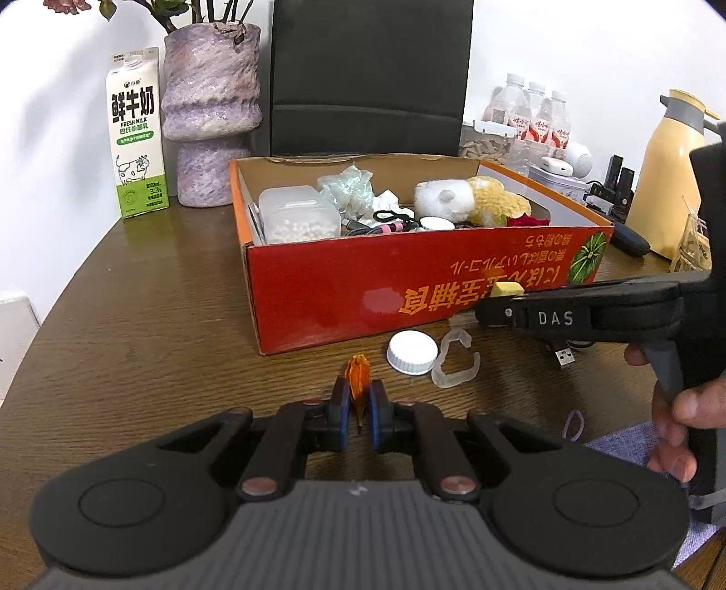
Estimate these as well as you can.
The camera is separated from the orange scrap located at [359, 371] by 16.2 centimetres.
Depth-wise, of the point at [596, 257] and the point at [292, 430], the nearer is the point at [292, 430].
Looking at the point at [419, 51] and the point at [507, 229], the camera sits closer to the point at [507, 229].
